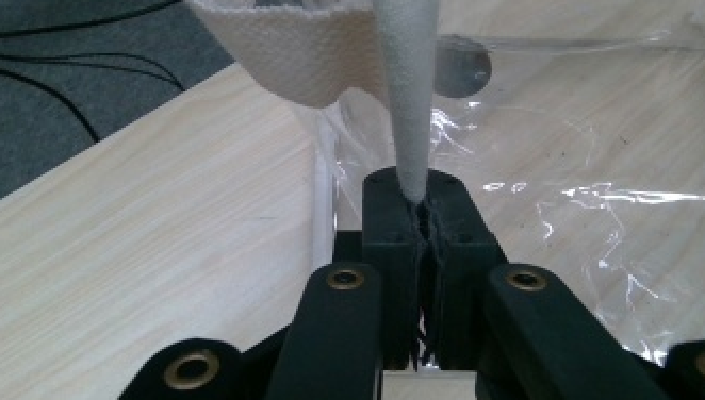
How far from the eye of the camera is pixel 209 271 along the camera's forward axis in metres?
0.23

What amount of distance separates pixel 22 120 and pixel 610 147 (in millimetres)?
1238

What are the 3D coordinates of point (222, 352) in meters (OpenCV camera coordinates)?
(-0.017, 0.020, 0.063)

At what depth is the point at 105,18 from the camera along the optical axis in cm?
120.5

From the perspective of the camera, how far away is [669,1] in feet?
0.96

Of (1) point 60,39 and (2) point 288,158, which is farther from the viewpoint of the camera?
(1) point 60,39

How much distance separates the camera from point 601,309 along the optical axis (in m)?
0.22

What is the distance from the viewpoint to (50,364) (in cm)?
22.1

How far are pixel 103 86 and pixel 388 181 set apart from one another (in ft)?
3.94

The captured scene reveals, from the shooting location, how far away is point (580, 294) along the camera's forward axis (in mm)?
219

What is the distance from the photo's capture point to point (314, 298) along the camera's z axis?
0.231ft

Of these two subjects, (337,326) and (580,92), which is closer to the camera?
(337,326)

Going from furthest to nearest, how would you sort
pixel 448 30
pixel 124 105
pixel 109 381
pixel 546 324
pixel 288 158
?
pixel 124 105
pixel 448 30
pixel 288 158
pixel 109 381
pixel 546 324

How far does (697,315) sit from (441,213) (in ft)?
0.64

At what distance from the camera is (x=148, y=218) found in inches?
9.77

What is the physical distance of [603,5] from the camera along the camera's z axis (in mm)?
294

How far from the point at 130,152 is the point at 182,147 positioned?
2.9cm

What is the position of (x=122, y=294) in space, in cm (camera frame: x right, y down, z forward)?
(-11.3, 4.6, 23.2)

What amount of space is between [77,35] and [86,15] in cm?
6.5

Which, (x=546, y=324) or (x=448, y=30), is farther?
(x=448, y=30)

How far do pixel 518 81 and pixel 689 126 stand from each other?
99 mm

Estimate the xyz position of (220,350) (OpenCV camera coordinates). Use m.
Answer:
(-0.018, 0.020, 0.064)

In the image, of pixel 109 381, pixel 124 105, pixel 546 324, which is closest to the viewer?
pixel 546 324
